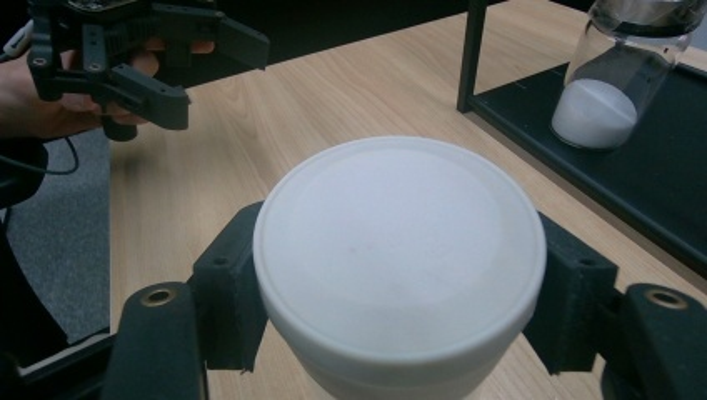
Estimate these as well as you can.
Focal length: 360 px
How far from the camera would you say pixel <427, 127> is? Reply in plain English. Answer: Its depth is about 343 millimeters.
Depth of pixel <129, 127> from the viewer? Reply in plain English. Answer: Estimated at 319 millimeters.
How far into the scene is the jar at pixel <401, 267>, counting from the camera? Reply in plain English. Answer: I'd say 69 millimeters.
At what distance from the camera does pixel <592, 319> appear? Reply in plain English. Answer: Around 72 millimeters.
